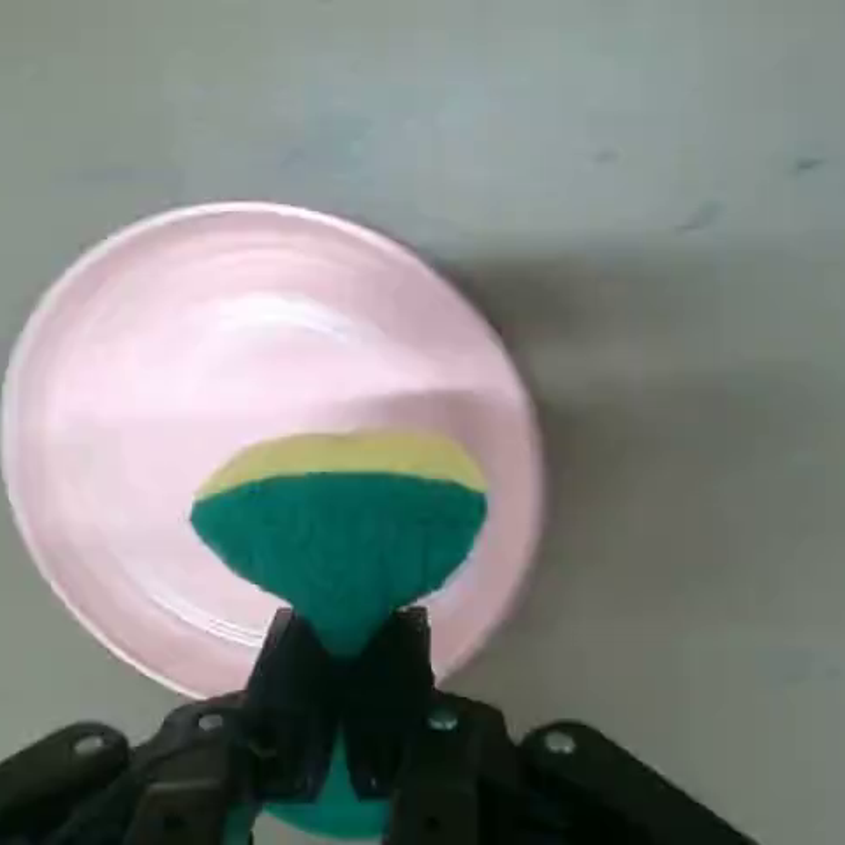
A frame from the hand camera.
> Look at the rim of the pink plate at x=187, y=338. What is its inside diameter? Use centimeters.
19.1
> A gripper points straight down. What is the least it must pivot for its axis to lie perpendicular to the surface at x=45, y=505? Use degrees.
32
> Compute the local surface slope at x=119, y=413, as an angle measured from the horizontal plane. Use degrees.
12
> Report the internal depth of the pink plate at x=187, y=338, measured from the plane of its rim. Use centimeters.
2.1
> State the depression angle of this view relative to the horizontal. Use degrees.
73
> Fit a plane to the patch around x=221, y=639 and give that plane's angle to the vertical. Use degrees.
69
